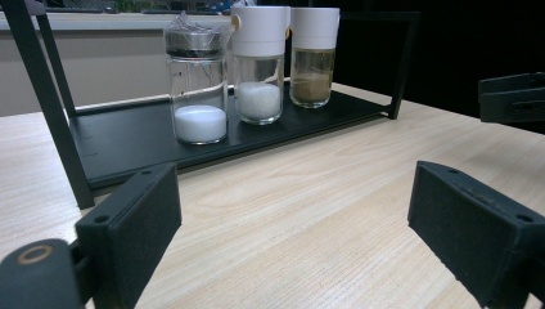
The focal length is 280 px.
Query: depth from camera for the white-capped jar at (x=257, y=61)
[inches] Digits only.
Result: 11.7
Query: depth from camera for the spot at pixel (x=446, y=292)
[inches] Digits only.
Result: 5.9
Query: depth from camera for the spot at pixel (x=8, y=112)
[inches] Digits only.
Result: 49.3
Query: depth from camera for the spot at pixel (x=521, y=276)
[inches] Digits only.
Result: 2.4
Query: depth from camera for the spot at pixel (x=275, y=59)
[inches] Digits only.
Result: 12.0
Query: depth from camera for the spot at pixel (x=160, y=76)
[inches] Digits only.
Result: 62.8
